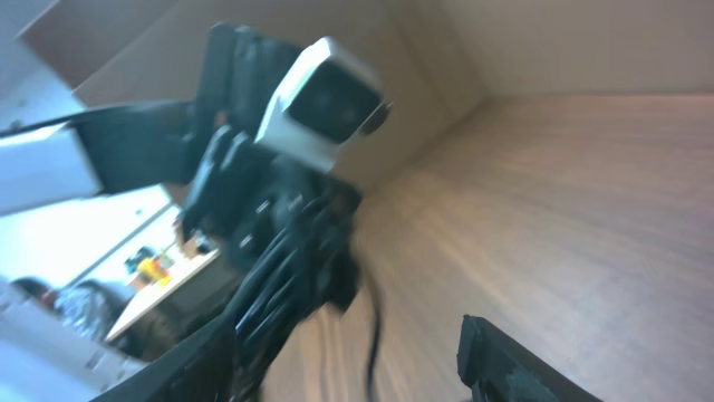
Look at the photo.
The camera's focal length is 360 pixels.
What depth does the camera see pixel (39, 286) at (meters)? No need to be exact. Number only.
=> 2.08
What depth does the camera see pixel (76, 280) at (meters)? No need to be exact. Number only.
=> 2.18
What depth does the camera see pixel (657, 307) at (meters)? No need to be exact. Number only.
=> 0.30
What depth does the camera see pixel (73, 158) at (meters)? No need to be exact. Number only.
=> 0.25
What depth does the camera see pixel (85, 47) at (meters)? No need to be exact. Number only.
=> 0.79
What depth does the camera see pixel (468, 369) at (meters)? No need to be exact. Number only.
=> 0.09
